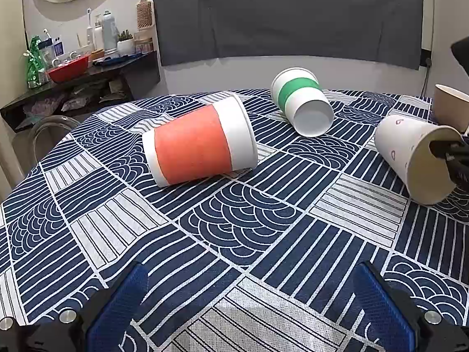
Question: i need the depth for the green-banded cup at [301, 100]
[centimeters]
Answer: 27.8 cm

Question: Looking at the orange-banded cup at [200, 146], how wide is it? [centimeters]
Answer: 5.9 cm

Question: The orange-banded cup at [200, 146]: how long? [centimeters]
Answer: 9.1 cm

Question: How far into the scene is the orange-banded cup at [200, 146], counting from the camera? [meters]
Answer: 0.201 m

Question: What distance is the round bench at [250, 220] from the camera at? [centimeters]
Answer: 19.4 cm

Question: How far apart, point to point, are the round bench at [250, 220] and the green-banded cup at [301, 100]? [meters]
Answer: 0.164 m

